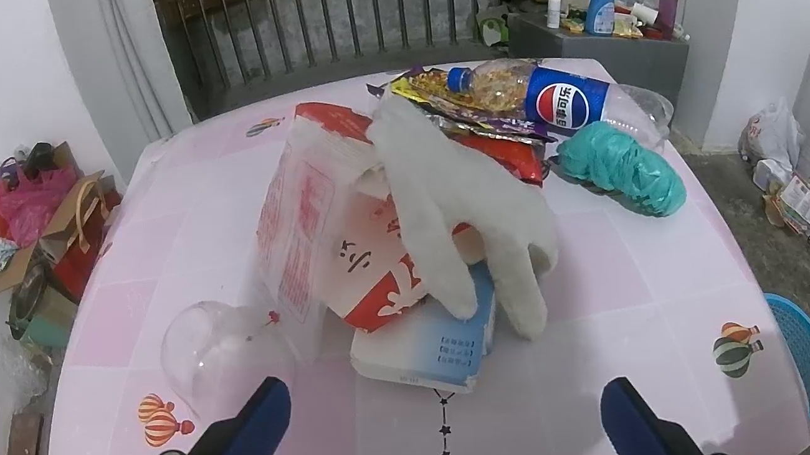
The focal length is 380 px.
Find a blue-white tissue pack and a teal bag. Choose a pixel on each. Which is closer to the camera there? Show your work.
Blue-white tissue pack: pixel (429, 338), depth ~ 19.9 cm
Teal bag: pixel (621, 167), depth ~ 27.9 cm
Comparison: 19.9 < 27.9
Closer: blue-white tissue pack
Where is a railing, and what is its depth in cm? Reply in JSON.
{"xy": [341, 3], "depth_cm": 186.2}
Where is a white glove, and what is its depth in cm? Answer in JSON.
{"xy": [473, 207], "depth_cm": 18.1}
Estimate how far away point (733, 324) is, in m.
0.223
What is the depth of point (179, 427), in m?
0.203
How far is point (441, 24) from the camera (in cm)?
207.2
